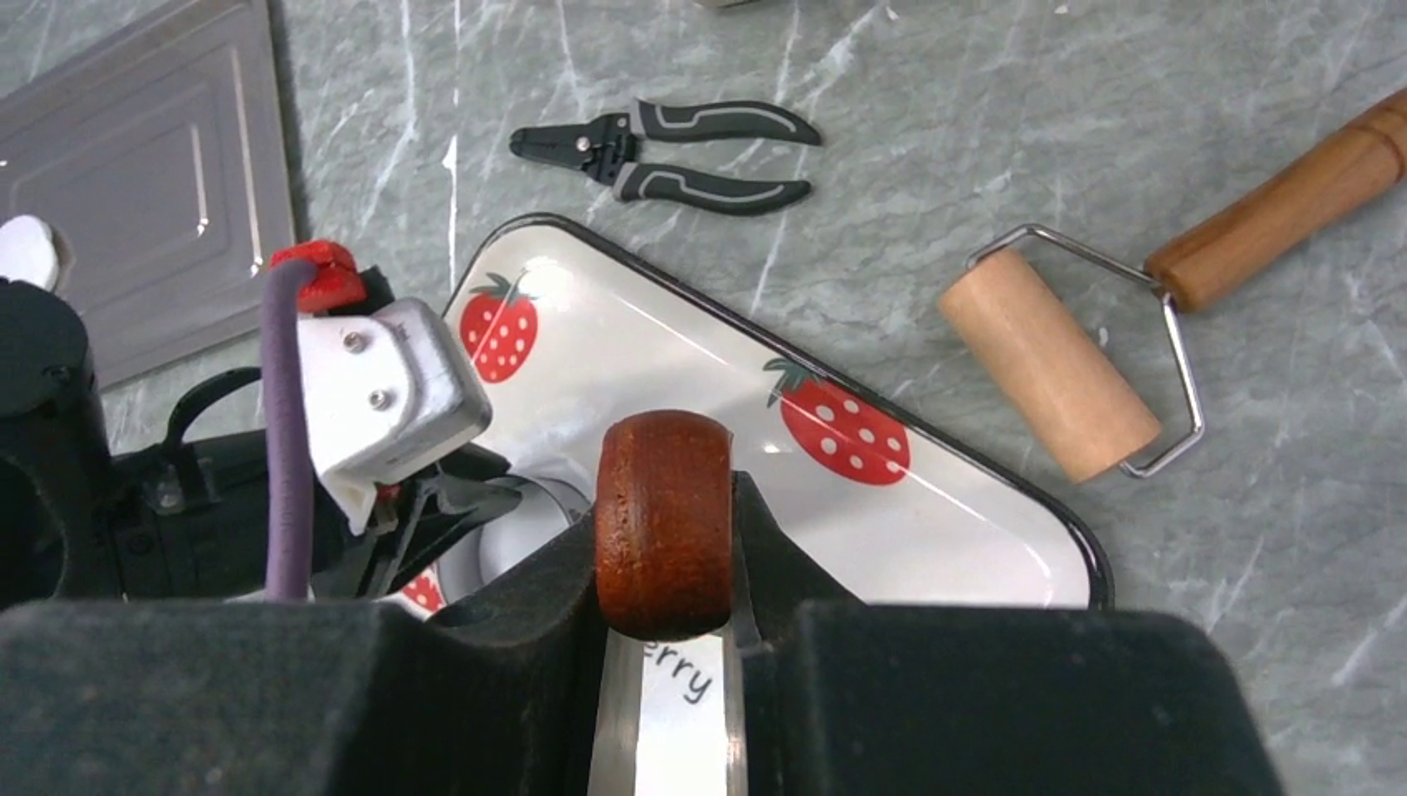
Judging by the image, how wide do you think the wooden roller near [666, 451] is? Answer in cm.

I'd estimate 1.7 centimeters.

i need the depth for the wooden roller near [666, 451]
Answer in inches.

It's roughly 3.5 inches from the lens.

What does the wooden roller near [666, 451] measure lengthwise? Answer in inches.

It comes to about 1.1 inches.

